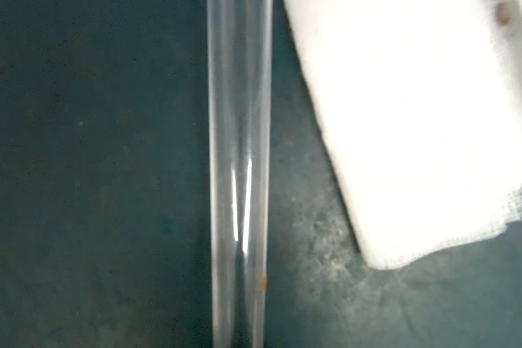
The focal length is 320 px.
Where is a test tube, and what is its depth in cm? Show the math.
Pixel: (240, 150)
Endpoints: (210, 202), (267, 202)
Size in the image = 267 - 210 = 57 px
True size: about 1.6 cm
Distance from the camera = focal length * true size / size in the image = 320 * 1.6 / 57 = 9.0 cm
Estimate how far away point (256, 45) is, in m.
0.08
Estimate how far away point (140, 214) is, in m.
0.09
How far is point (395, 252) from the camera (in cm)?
8.9
